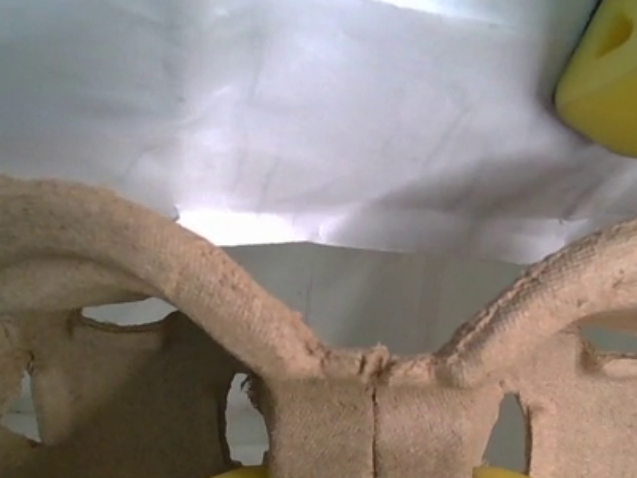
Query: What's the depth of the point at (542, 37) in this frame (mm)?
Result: Maybe 83 mm.
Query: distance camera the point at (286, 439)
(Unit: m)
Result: I'd say 0.073 m.
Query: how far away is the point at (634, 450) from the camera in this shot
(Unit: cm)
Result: Somewhere near 10.1 cm.
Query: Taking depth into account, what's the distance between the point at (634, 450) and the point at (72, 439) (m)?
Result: Best guess: 0.098 m.
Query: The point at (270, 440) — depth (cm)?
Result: Somewhere near 7.5 cm.
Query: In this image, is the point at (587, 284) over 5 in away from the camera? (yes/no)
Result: No
